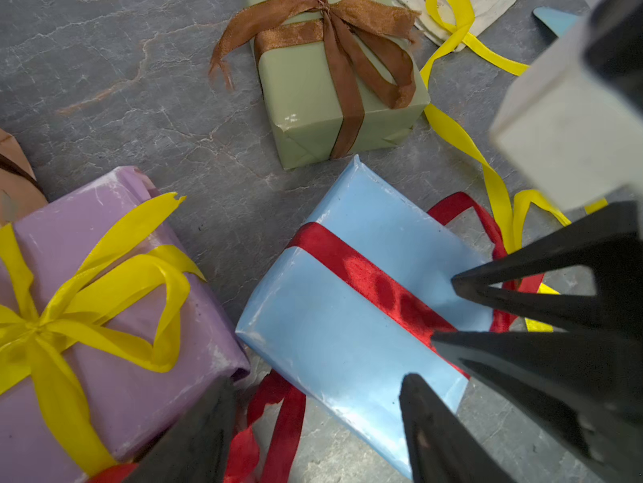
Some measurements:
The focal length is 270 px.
What is the depth value of the lilac box located at column 121, row 397 (cm)? Roughly 12.9 cm from the viewpoint.
What's the additional depth of the loose yellow ribbon located at column 499, row 200 compared with the olive box located at column 306, row 91 (cm)? It's 7.9 cm farther away.
Distance from the olive box located at column 306, row 91 to the lilac box located at column 121, row 397 (cm)? I'd say 21.7 cm.
For this photo, is pixel column 89, row 429 or pixel column 492, row 192 closer to the camera? Pixel column 89, row 429 is the nearer one.
